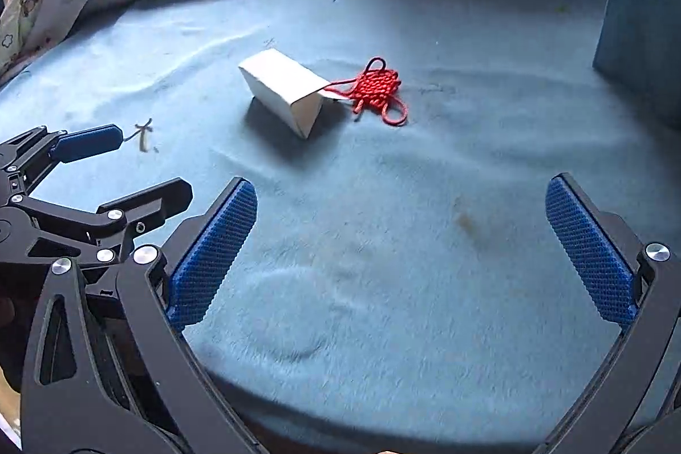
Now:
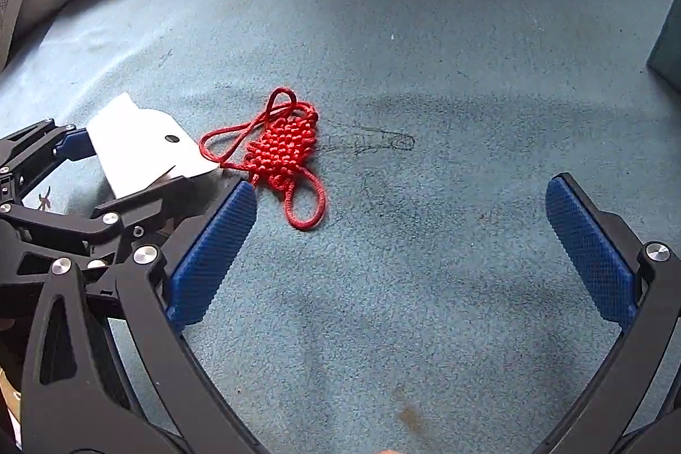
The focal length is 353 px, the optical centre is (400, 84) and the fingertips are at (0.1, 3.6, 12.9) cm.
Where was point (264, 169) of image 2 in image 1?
[367, 96]
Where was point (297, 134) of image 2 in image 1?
[387, 81]
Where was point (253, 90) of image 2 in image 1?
[348, 62]
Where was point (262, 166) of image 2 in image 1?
[366, 95]
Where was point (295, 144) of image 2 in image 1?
[386, 85]
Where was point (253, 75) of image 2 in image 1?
[346, 55]
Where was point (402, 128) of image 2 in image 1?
[447, 83]
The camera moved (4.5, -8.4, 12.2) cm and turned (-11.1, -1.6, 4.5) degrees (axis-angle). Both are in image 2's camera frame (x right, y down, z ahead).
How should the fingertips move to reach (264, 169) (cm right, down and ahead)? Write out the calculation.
In image 1: (367, 96)
Lens distortion: small
With the camera's turn undone = (367, 96) rotated by (11.1, 1.6, -4.5) degrees = (375, 29)
Shift in y = 29 - 169 = -140 px
Pixels from centre = 29 - 84 = -55 px
Depth = (focal length · move down - pixels from centre · move ahead) / shift = (353 · (-8.4) - (-55) · 12.2) / (-140) = (-2965.2 - (-671)) / (-140) = -2294.2 / (-140) = 16.4 cm
Right of the camera ≈ -6.9 cm
Down from the camera ≈ 4.2 cm
Offset = (right, down, depth) - fingertips = (-6.9, 4.2, 16.4) - (0.1, 3.6, 12.9) = (-7.0, 0.6, 3.5) cm
Between the fingers? no
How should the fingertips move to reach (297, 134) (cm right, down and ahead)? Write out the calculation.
In image 1: (387, 81)
Lens distortion: small
With the camera's turn undone = (387, 81) rotated by (11.1, 1.6, -4.5) degrees = (394, 12)
Shift in y = 12 - 134 = -122 px
Pixels from centre = 12 - 84 = -72 px
Depth = (focal length · move down - pixels from centre · move ahead) / shift = (353 · (-8.4) - (-72) · 12.2) / (-122) = (-2965.2 - (-878.4)) / (-122) = -2086.8 / (-122) = 17.1 cm
Right of the camera ≈ -5.2 cm
Down from the camera ≈ 2.5 cm
Offset = (right, down, depth) - fingertips = (-5.2, 2.5, 17.1) - (0.1, 3.6, 12.9) = (-5.3, -1.1, 4.2) cm
Between the fingers? no
